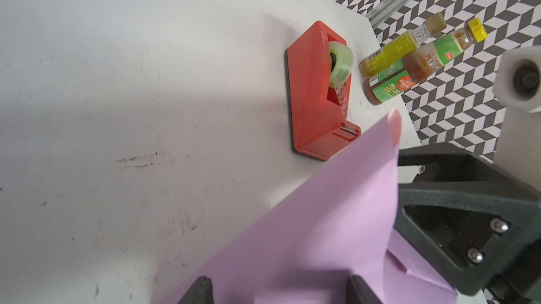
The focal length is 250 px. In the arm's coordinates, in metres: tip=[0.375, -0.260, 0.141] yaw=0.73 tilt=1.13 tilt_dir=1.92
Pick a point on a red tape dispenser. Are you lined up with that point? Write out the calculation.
Red tape dispenser: at (316, 100)
Spot straight below the gripper: (157, 292)
Gap right in the image: about 0.127 m
Gap up in the image: about 0.184 m
Image right, in the arm's axes = (cos(yaw), sin(yaw)) = (cos(0.73), sin(0.73)) = (0.745, 0.667)
Image up, in the arm's axes = (-sin(yaw), cos(yaw)) = (-0.667, 0.745)
Move = gap right * image right + gap up * image up = 0.127 * (0.745, 0.667) + 0.184 * (-0.667, 0.745) = (-0.028, 0.222) m
Goal = tip + move = (0.375, -0.260) + (-0.028, 0.222) = (0.347, -0.038) m
Length of the move = sqrt((-0.028)^2 + 0.222^2) = 0.224 m
Lined up (within 0.02 m)? 0.224 >= 0.02, so no
